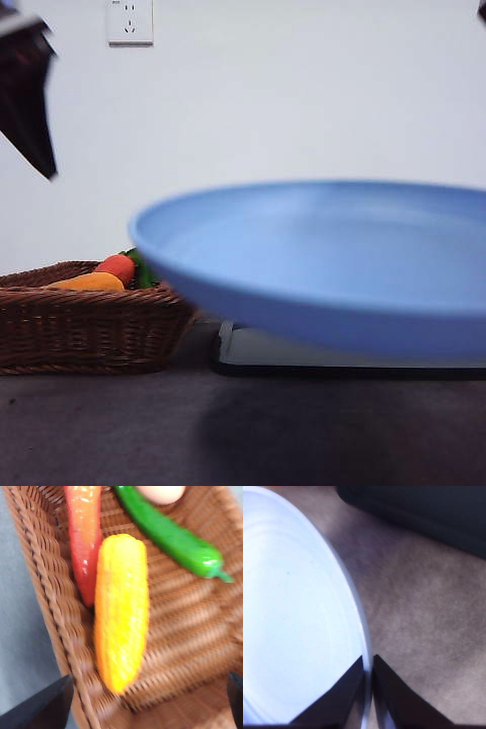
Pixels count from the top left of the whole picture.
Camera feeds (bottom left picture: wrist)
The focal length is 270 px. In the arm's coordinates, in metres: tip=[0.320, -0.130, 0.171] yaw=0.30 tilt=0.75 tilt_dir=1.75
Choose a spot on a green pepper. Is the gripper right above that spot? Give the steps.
Green pepper: pixel (164, 528)
Spot straight below the gripper: (137, 702)
Error right in the picture ≈ 0.025 m
Error up in the picture ≈ 0.165 m
Picture right, in the arm's axes = (cos(yaw), sin(yaw)) = (cos(0.30), sin(0.30)) = (0.955, 0.296)
Picture up, in the arm's axes = (-sin(yaw), cos(yaw)) = (-0.296, 0.955)
Move = error right × picture right + error up × picture up = 0.025 × (0.955, 0.296) + 0.165 × (-0.296, 0.955) = (-0.025, 0.165) m
New position = tip + move = (0.320, -0.130) + (-0.025, 0.165) = (0.295, 0.035) m
Length of the move = √((-0.025)² + 0.165²) = 0.167 m
Lined up (within 0.02 m)? 0.167 ≥ 0.02, so no
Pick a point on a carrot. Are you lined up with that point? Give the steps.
Carrot: pixel (82, 525)
Spot straight below the gripper: (137, 702)
Error right in the picture ≈ -0.054 m
Error up in the picture ≈ 0.151 m
Picture right, in the arm's axes = (cos(yaw), sin(yaw)) = (cos(0.30), sin(0.30)) = (0.955, 0.296)
Picture up, in the arm's axes = (-sin(yaw), cos(yaw)) = (-0.296, 0.955)
Move = error right × picture right + error up × picture up = -0.054 × (0.955, 0.296) + 0.151 × (-0.296, 0.955) = (-0.096, 0.128) m
New position = tip + move = (0.320, -0.130) + (-0.096, 0.128) = (0.224, -0.002) m
Length of the move = √((-0.096)² + 0.128²) = 0.160 m
Lined up (within 0.02 m)? 0.160 ≥ 0.02, so no
